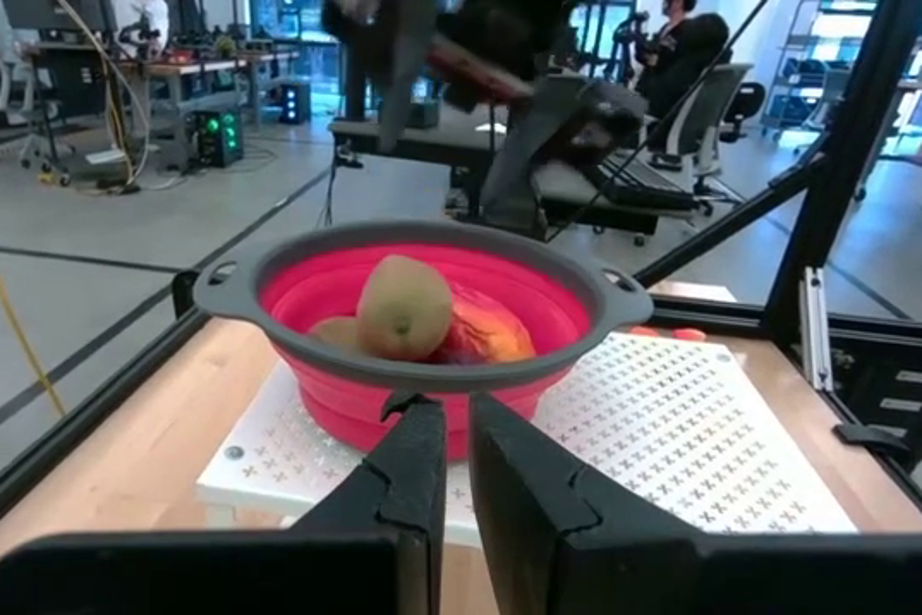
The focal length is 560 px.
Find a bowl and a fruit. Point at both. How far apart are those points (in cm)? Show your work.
Bowl: pixel (296, 282), depth ≈ 34.9 cm
Fruit: pixel (406, 303), depth ≈ 27.1 cm
Gap across the image ≈ 7.0 cm
Depth gap = 34.9 - 27.1 = 7.8 cm
Total distance = √(gap across the image² + depth gap²) = √(7.0² + 7.8²) = 10.5 cm
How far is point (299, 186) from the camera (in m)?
4.450
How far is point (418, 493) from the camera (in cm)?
6.6
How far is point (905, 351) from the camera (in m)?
0.694
